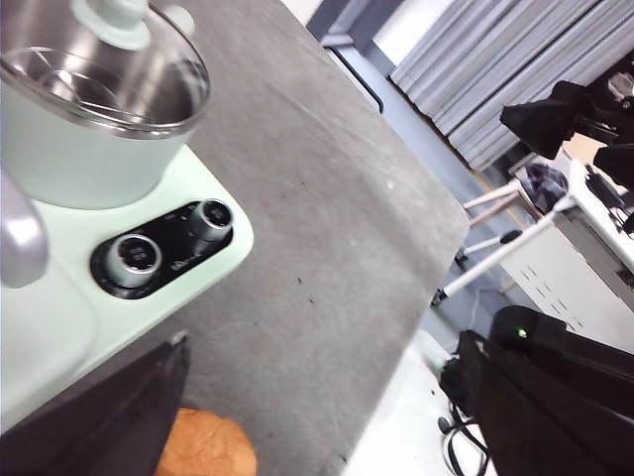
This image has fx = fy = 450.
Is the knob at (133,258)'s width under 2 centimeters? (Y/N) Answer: N
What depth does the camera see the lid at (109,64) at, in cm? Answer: 35.9
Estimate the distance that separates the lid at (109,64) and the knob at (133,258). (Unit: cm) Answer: 16.3
